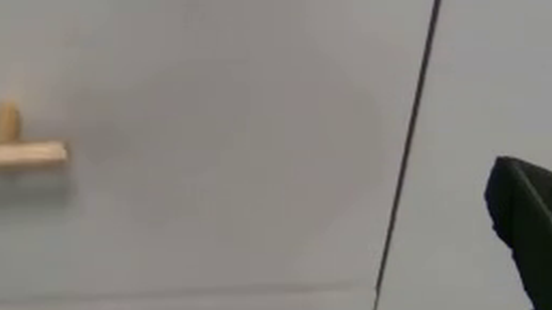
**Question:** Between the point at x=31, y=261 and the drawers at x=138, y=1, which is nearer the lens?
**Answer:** The drawers at x=138, y=1

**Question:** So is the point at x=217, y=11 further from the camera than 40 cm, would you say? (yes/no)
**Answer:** No

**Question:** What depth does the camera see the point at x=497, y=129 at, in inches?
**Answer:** 10.5 in

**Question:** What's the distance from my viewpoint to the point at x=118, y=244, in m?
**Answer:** 0.280 m

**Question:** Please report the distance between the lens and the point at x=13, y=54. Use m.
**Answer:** 0.217 m

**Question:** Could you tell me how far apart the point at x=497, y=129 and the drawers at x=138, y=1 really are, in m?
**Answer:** 0.138 m

